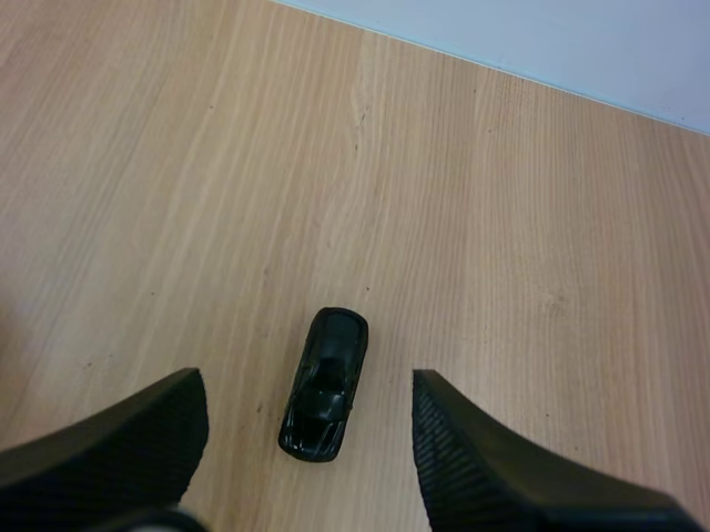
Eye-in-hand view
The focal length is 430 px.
Query: What is the length of the small black toy car at (324, 382) at its widest or tallest, whichever is longer?
Result: 68 millimeters
Query: width check, the small black toy car at (324, 382) vs 60 millimeters: is it wider
Result: no
Query: What distance is the small black toy car at (324, 382) from the camera at?
Result: 184 millimeters
